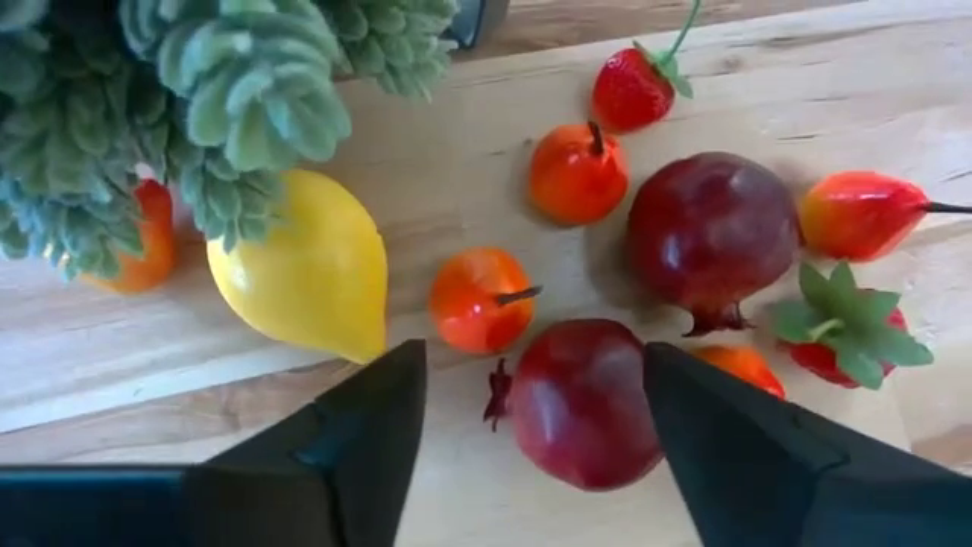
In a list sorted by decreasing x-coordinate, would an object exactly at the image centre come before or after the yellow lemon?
before
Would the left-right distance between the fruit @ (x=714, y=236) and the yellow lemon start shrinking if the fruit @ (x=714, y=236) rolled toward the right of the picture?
no
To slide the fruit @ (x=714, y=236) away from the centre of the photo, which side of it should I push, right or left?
left
